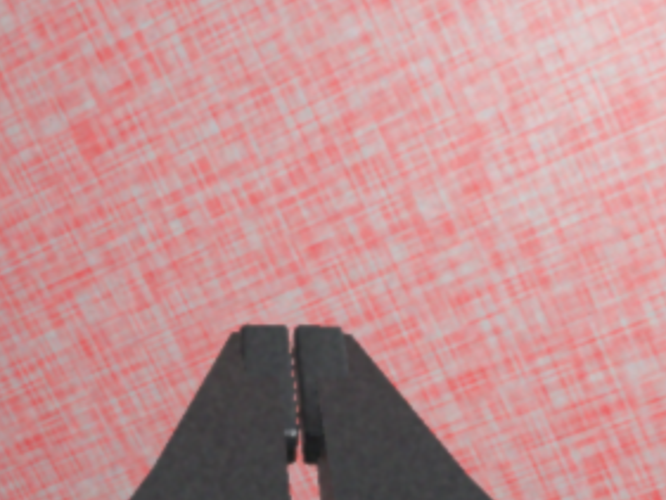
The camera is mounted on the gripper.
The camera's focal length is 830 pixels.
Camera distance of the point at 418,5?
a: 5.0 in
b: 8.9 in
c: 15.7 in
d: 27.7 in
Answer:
c
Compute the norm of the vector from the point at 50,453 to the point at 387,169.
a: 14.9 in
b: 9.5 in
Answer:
b
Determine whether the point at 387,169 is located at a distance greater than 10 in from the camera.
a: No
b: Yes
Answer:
b
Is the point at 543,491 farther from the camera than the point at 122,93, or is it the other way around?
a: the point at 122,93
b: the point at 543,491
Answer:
b
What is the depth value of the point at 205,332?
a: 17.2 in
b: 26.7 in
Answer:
a
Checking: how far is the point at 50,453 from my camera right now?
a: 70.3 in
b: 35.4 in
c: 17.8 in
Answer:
c
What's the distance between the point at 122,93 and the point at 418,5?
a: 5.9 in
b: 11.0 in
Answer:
a
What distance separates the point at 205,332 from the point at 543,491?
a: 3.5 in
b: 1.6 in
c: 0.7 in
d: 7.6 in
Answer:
d
